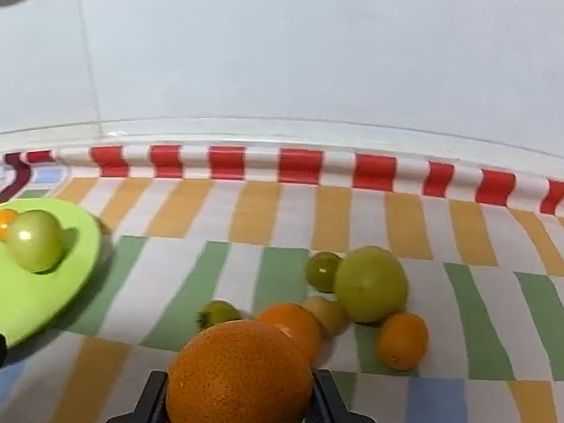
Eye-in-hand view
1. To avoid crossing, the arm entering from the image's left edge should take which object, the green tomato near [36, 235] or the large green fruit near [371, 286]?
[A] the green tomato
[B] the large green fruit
A
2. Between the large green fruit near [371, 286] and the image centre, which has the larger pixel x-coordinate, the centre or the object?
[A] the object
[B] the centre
A
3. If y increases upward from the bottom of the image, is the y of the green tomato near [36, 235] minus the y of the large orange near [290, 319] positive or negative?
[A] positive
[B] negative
A
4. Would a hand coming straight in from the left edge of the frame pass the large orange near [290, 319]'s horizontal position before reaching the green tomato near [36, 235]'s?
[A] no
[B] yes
A
